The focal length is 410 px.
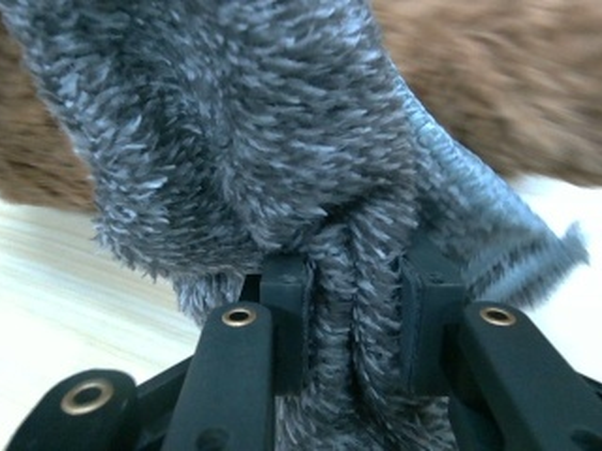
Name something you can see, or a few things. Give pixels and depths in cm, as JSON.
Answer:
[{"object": "bear", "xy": [569, 104], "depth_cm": 11.7}, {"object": "grey fuzzy knitted garment", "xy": [286, 170], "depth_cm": 7.8}]

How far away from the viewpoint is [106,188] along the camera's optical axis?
0.278 ft

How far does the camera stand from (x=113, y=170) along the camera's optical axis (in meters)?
0.08

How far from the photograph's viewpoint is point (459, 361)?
0.07m

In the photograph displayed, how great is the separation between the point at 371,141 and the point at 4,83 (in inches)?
5.86

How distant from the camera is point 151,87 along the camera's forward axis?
7.9 cm

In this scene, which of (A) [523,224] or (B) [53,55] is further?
(A) [523,224]

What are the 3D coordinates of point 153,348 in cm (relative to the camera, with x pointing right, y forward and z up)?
(-6.7, 18.6, -5.6)

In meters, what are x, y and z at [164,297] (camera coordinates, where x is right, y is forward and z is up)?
(-0.065, 0.196, -0.035)

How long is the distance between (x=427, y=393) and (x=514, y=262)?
40mm

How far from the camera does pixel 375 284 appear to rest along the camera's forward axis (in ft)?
0.28

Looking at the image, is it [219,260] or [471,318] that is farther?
[219,260]

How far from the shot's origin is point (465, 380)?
0.07 meters

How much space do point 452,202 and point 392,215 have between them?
1.7 cm

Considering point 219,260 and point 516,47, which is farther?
point 516,47

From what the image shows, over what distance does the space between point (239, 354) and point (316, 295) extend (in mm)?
29

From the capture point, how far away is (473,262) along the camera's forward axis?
0.330ft

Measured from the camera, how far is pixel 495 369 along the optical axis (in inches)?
2.23
